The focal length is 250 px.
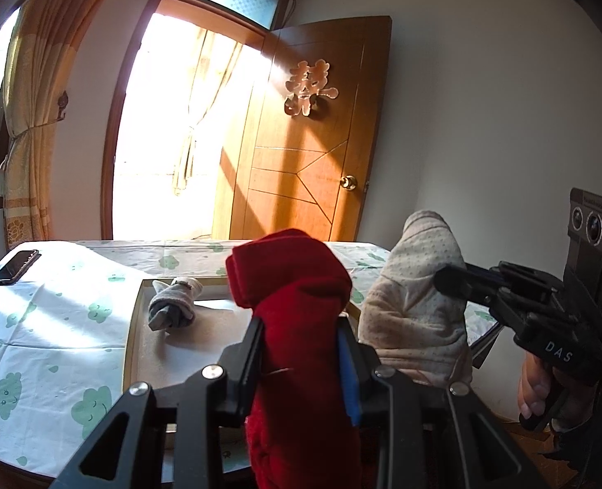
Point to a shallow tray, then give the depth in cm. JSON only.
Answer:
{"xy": [131, 332], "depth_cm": 19.7}

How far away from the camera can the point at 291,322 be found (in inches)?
3.74

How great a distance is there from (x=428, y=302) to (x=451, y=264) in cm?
2.7

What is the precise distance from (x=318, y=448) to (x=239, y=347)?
0.157 feet

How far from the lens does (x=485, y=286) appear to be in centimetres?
11.5

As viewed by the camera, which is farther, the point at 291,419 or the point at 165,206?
the point at 165,206

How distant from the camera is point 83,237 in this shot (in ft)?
2.402

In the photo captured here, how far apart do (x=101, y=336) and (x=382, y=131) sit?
3.528 ft

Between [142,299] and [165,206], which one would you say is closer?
[142,299]

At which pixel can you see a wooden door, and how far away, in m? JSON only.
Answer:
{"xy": [306, 164], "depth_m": 1.055}

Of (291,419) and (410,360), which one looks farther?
(410,360)

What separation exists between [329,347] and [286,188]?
1.085 metres

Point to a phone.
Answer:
(16, 267)

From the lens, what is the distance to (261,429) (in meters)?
0.074

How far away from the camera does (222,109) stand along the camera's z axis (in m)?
2.423

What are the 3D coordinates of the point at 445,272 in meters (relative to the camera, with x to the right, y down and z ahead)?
(0.083, 0.015, 0.127)

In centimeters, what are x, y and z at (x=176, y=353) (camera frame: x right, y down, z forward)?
(-12.7, 11.0, 21.7)

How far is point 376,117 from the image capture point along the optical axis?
0.868 meters

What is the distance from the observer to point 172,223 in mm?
2445

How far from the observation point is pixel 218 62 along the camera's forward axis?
2.114 m

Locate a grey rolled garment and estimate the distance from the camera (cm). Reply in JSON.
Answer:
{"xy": [170, 305], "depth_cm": 23.5}
